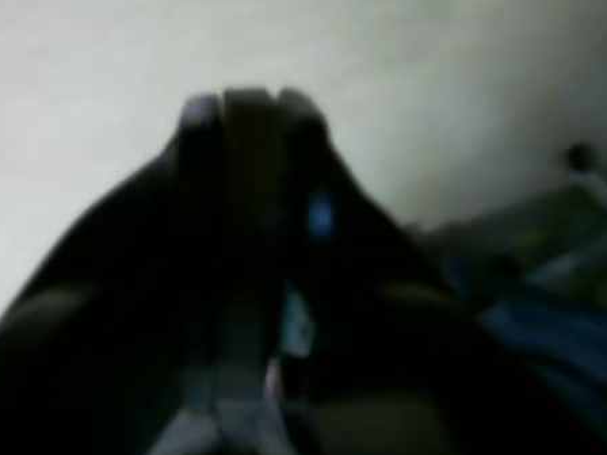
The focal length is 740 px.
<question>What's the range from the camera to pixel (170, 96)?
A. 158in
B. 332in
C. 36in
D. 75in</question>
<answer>C.</answer>
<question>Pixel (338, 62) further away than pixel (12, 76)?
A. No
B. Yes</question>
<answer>B.</answer>
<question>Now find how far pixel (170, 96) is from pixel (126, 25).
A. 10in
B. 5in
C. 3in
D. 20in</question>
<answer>B.</answer>
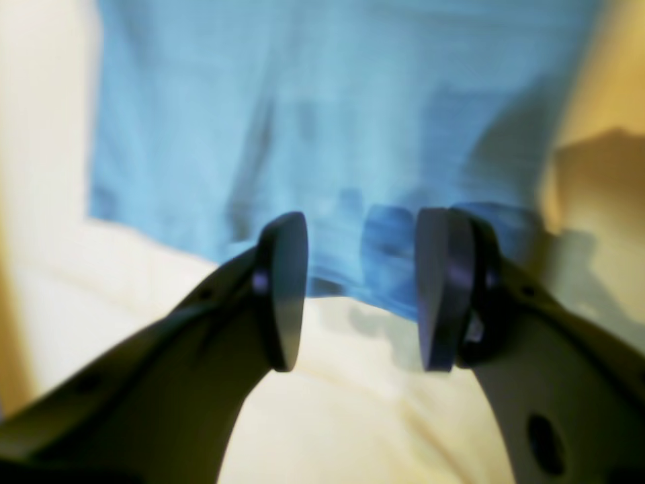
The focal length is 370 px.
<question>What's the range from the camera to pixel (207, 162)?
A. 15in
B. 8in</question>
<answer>B.</answer>
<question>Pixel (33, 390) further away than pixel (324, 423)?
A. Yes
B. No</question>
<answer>A.</answer>
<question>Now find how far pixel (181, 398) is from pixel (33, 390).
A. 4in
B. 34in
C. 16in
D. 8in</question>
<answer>C.</answer>
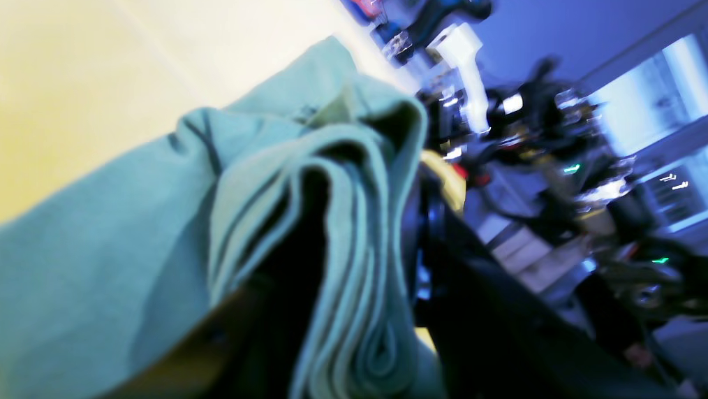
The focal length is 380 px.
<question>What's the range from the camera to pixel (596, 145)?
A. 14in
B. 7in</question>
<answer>A.</answer>
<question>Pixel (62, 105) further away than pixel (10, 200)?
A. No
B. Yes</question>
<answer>B.</answer>
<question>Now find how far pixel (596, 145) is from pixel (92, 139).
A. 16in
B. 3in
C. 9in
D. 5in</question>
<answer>A.</answer>
